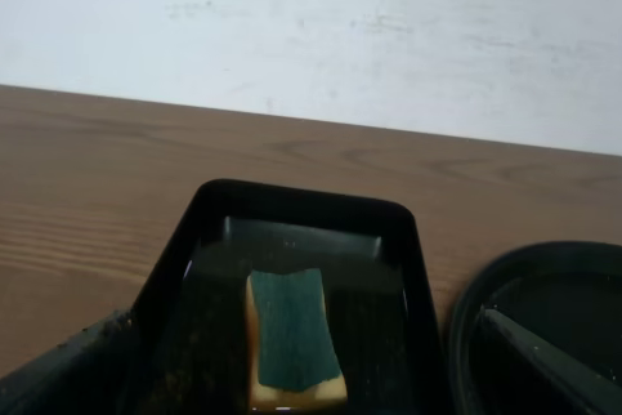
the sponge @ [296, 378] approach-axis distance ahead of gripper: 88 mm
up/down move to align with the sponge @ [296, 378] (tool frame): down 125 mm
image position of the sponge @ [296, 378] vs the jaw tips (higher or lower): lower
